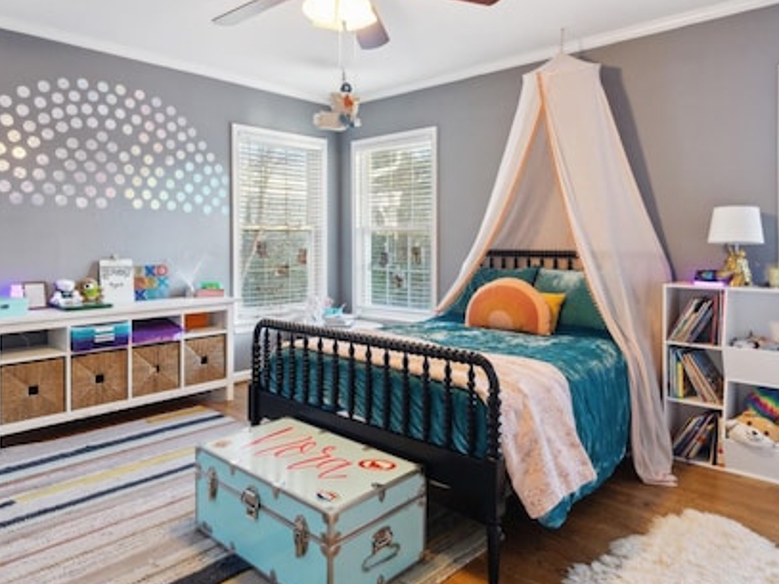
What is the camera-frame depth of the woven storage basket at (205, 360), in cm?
424.2
